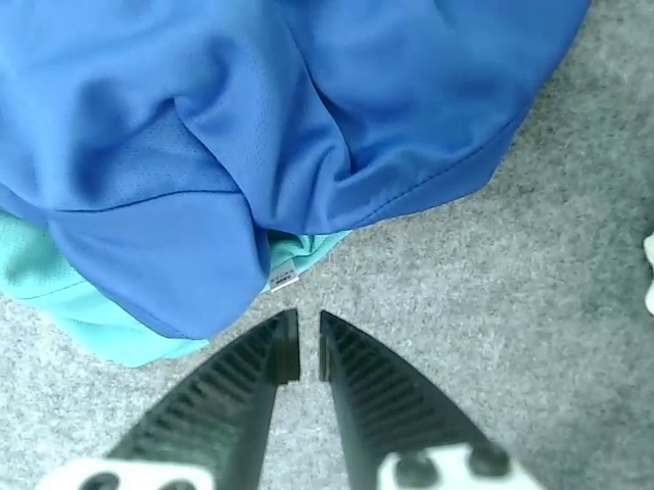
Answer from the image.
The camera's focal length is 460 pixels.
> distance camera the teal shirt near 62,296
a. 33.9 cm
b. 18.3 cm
b.
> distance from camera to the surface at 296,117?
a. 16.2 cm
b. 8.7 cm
a.
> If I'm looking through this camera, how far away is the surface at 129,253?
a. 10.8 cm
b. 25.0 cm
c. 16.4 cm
c.
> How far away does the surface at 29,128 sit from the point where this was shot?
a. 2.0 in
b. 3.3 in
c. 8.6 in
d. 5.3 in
d.
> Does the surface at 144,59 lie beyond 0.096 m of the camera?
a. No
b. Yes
b.
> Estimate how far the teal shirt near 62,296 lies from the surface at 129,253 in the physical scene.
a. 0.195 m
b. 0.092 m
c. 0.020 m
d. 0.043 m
d.
